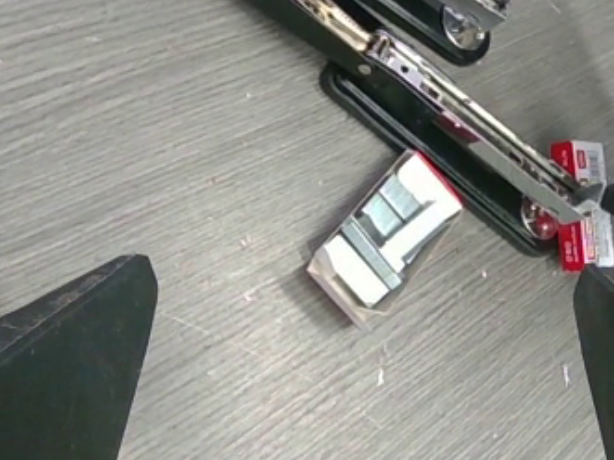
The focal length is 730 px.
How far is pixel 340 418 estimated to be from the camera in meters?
0.312

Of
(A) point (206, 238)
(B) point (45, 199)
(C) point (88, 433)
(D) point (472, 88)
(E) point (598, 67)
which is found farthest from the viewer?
(E) point (598, 67)

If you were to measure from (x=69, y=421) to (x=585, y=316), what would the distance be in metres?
0.094

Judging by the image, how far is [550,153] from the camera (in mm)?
373

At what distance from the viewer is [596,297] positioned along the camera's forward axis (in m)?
0.133

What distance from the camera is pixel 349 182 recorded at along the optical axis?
1.082 feet

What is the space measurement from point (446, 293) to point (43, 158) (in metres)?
0.187

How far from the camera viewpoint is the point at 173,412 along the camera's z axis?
280 millimetres

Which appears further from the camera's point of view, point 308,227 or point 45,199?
point 308,227

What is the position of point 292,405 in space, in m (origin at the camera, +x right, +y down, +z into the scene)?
(-0.005, 0.071, 0.303)

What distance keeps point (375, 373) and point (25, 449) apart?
23.6 centimetres

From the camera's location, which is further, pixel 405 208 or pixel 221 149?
pixel 405 208

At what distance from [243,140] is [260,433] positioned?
119mm

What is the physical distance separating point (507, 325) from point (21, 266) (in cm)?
22.6

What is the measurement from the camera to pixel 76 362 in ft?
0.378

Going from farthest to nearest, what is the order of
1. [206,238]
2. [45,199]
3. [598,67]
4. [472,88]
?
[598,67]
[472,88]
[206,238]
[45,199]

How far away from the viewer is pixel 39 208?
10.55 inches

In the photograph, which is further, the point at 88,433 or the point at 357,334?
the point at 357,334

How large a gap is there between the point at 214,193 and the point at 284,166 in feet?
0.114

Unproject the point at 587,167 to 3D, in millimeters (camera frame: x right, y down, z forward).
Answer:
(148, -33, 371)

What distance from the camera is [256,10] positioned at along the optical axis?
1.044ft

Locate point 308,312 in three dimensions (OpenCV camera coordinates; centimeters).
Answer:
(0.1, 3.5, 31.2)

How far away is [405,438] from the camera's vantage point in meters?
0.325
